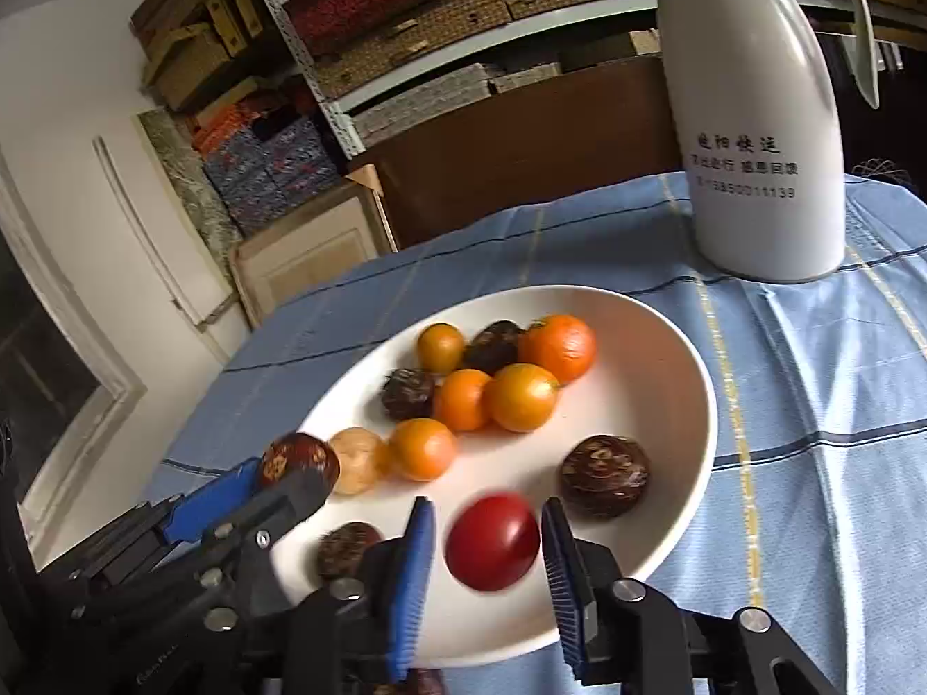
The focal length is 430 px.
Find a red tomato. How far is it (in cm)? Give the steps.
Location: (492, 540)
Endpoints: (456, 580), (529, 506)
Size in pixels = √((529 − 456)² + (580 − 506)²) = 104 px
True size ≈ 3.1 cm
Depth = focal length × true size / size in pixels = 430 × 3.1 / 104 = 12.8 cm
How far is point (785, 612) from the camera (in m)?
0.13
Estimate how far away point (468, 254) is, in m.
0.48
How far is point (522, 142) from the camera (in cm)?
93.1
